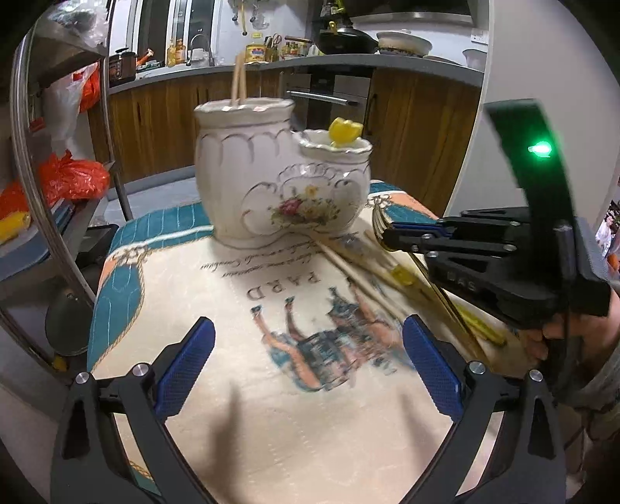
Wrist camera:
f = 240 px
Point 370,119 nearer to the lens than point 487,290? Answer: no
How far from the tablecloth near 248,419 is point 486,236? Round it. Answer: 20 cm
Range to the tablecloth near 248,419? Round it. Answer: 11 cm
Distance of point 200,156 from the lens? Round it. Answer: 17 cm
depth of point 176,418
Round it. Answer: 10 cm
